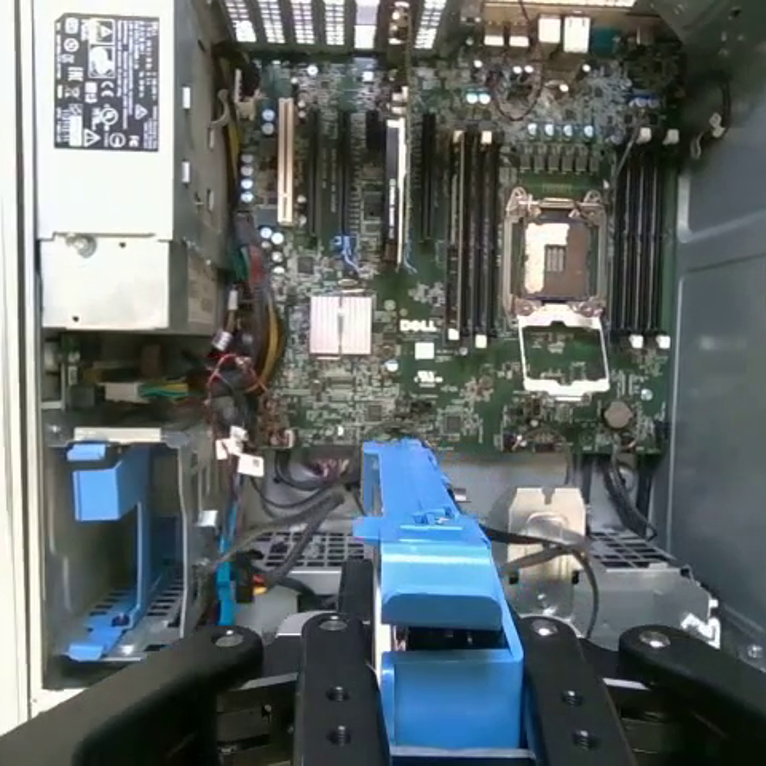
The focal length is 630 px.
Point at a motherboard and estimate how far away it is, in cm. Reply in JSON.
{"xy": [465, 219], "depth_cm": 46.2}
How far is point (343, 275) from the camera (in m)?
0.46
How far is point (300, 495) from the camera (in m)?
0.49
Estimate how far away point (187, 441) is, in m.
0.35
